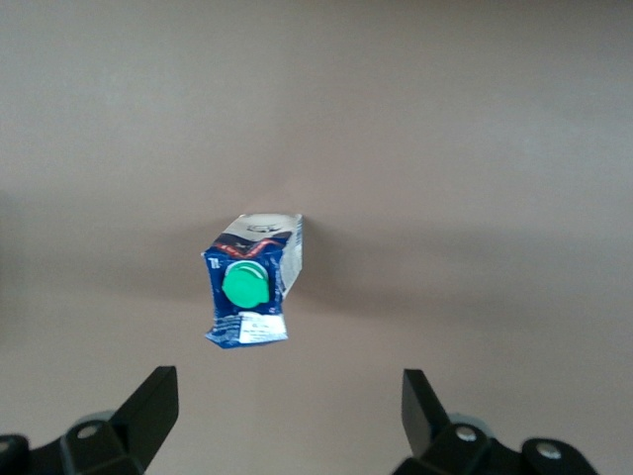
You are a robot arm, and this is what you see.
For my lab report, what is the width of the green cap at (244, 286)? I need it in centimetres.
Approximately 3.5 centimetres

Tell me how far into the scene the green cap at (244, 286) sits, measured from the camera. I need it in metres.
Approximately 0.281 metres

